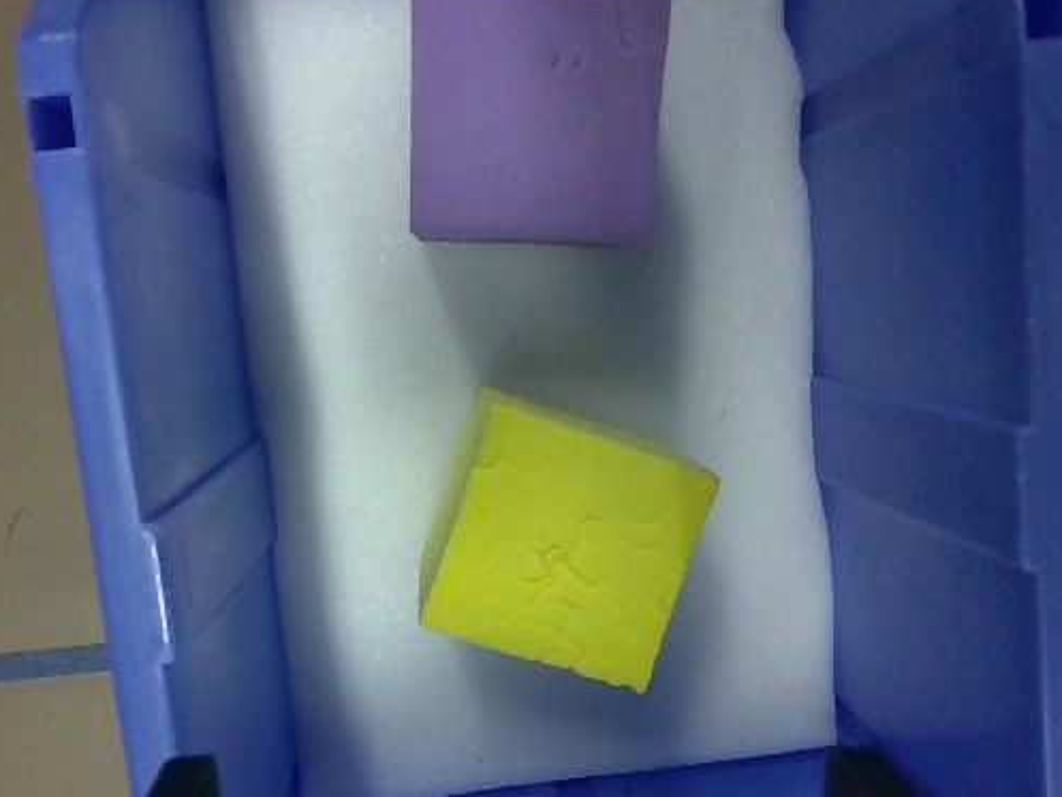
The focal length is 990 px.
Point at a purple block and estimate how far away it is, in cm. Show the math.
Location: (539, 77)
Endpoints: (413, 109), (656, 113)
Span in pixels = √((656 − 413)² + (113 − 109)²) = 243 px
True span ≈ 5.6 cm
Distance = focal length × true span ÷ span in pixels = 990 × 5.6 ÷ 243 = 22.8 cm
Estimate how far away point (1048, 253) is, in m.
0.192
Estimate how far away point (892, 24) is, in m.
0.232
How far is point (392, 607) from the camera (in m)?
0.301
